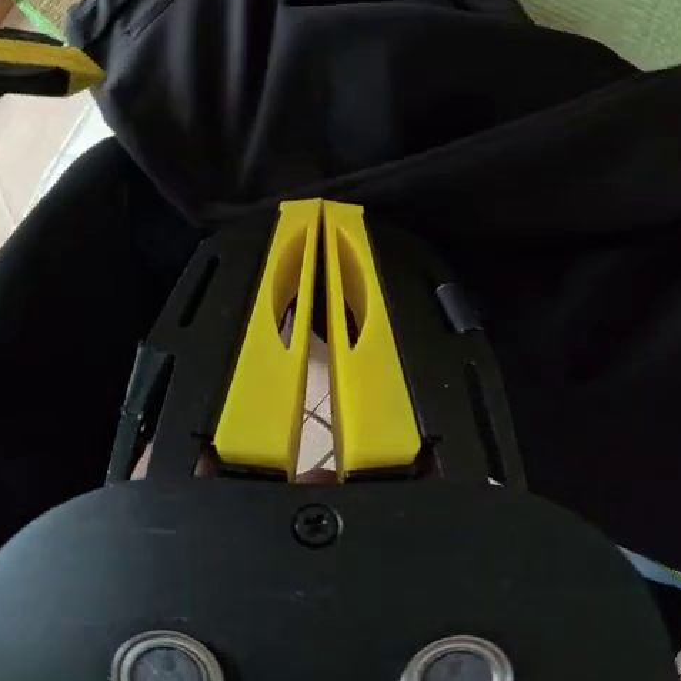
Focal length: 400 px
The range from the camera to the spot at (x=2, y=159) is 46 inches.
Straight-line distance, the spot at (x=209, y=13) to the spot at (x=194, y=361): 11 inches.
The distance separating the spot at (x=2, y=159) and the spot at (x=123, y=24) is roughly 62 inches.
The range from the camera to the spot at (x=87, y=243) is 10 inches.
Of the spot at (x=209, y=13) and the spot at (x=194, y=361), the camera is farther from the spot at (x=209, y=13).
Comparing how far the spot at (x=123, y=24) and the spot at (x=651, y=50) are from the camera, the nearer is the spot at (x=651, y=50).
